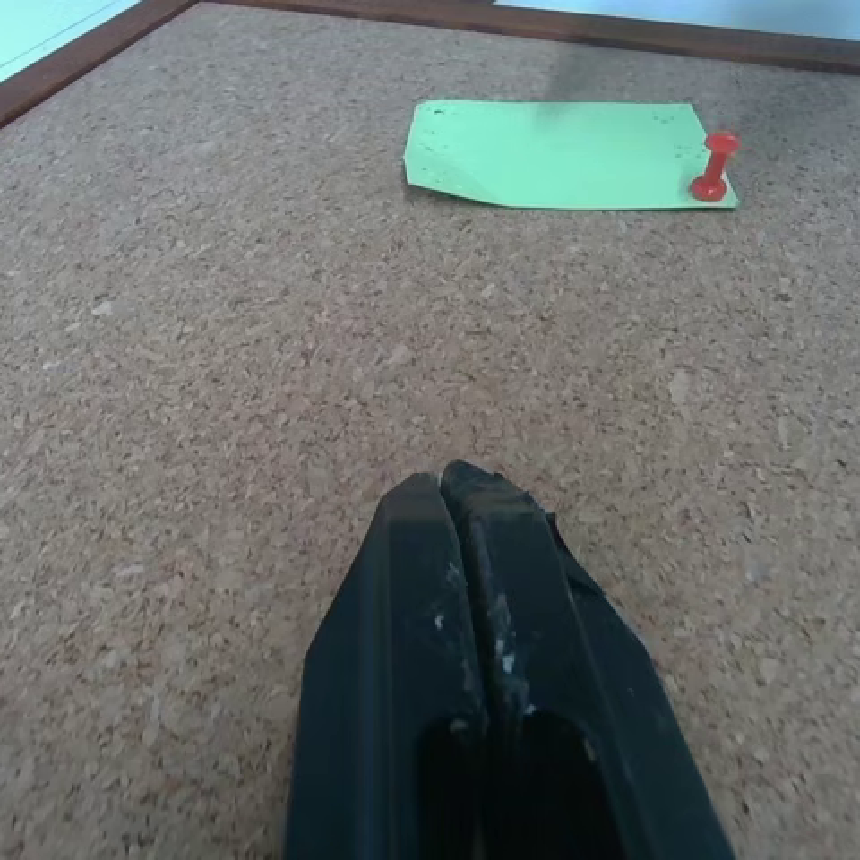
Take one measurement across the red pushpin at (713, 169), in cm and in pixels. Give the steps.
Physical size ≈ 1.4 cm
Endpoints: (705, 200), (723, 134)
Size in pixels = √((723 − 705)² + (200 − 134)²) = 68 px
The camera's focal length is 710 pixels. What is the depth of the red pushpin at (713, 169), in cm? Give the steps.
Depth = focal length × physical size / size in pixels = 710 × 1.4 / 68 = 14.6 cm
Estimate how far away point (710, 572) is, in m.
0.099
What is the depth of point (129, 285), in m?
0.147
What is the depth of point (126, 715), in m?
0.089
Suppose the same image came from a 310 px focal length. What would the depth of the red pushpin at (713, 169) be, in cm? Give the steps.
Depth = focal length × physical size / size in pixels = 310 × 1.4 / 68 = 6.4 cm
